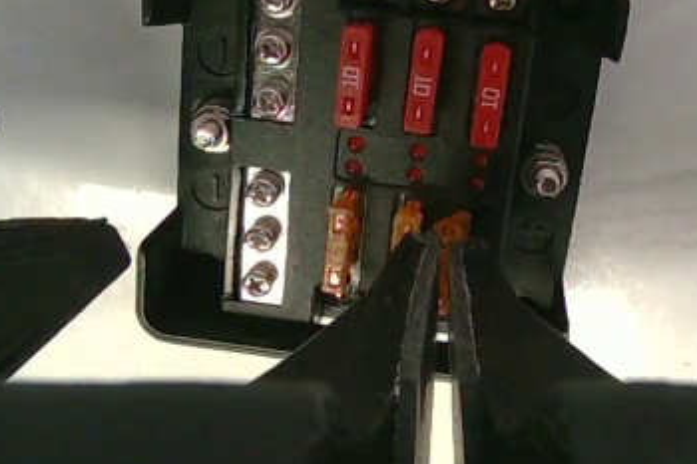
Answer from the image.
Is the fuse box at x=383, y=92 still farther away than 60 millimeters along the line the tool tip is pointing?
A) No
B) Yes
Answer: A
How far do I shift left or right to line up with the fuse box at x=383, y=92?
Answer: Left 9 millimeters
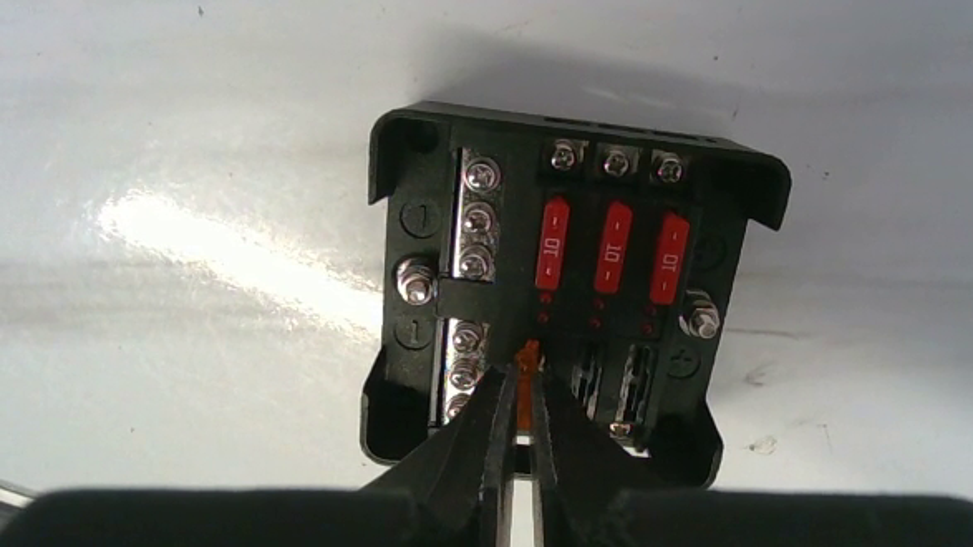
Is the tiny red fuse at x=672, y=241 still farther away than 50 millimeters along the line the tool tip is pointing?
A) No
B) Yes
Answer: A
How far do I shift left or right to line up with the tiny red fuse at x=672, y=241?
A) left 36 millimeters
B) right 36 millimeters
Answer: B
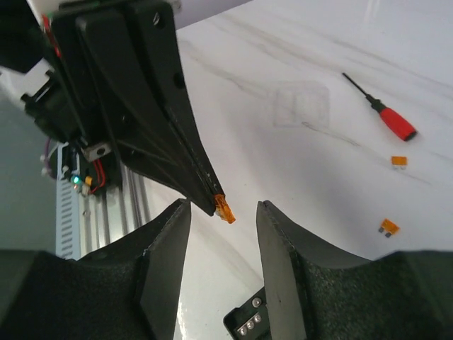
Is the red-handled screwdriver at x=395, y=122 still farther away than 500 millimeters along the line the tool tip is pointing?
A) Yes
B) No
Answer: B
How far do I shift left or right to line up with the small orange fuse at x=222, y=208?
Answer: Right 2 millimeters
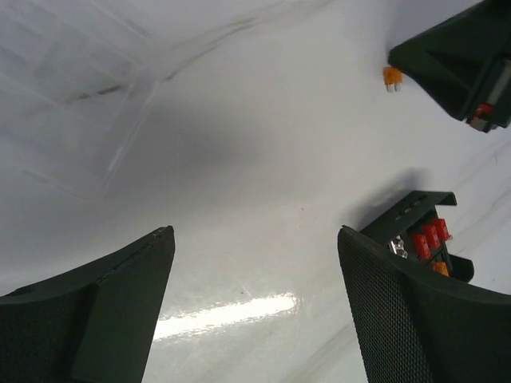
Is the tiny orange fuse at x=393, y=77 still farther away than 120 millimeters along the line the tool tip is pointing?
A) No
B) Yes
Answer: B
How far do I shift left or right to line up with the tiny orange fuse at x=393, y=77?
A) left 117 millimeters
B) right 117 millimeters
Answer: B
